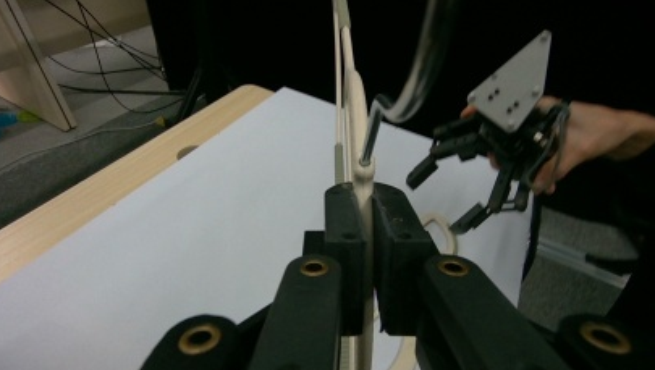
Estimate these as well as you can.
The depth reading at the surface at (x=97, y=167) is 1382 millimetres.
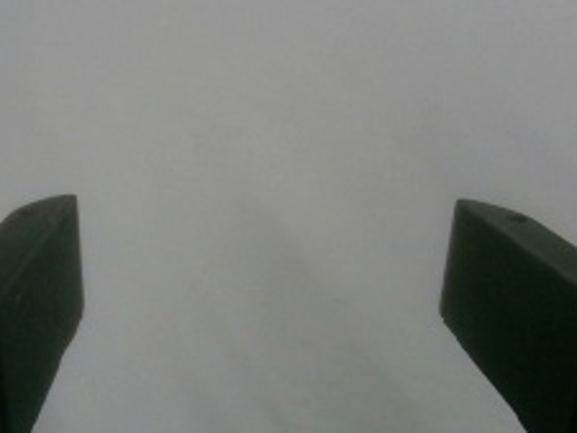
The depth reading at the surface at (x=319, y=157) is 218 millimetres.
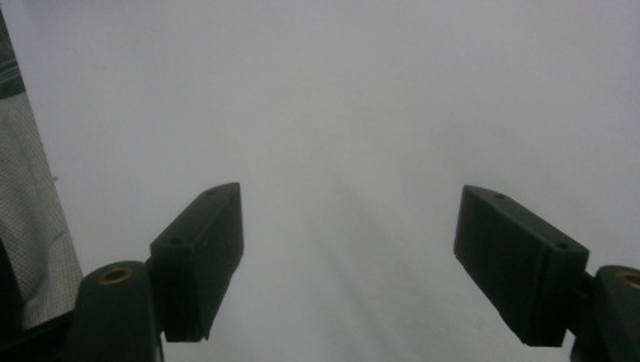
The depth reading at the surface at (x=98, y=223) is 196 millimetres.
